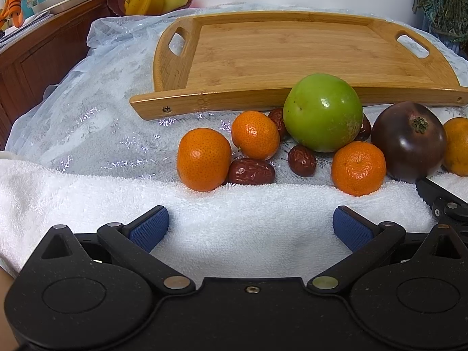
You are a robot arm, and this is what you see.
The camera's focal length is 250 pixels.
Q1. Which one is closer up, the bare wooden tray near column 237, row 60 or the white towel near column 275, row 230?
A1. From the camera's viewpoint, the closer of the bare wooden tray near column 237, row 60 and the white towel near column 275, row 230 is the white towel.

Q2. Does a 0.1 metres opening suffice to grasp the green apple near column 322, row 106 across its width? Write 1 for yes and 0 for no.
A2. 1

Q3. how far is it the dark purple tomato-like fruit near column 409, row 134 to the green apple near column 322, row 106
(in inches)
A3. Between the dark purple tomato-like fruit near column 409, row 134 and the green apple near column 322, row 106, the distance is 2.7 inches.

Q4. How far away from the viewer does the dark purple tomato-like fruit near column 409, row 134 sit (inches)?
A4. The distance from the camera to the dark purple tomato-like fruit near column 409, row 134 is 6.2 inches.

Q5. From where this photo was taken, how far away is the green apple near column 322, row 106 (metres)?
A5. From the viewpoint of this photo, the green apple near column 322, row 106 is 0.162 metres away.

